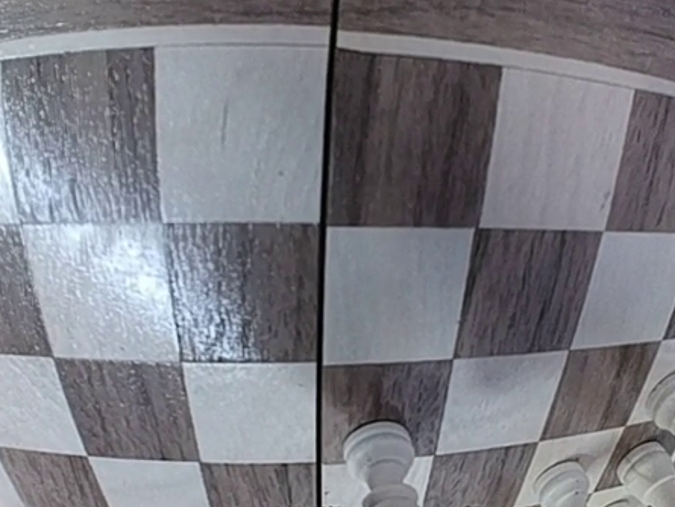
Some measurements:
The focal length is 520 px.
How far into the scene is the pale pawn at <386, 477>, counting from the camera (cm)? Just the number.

10.4

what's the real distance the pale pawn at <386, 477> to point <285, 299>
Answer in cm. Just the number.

4.4

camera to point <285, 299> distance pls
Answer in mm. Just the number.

98

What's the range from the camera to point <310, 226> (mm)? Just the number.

92

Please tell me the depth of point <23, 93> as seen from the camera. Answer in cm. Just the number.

7.6

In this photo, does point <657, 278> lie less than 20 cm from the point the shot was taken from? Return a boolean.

true

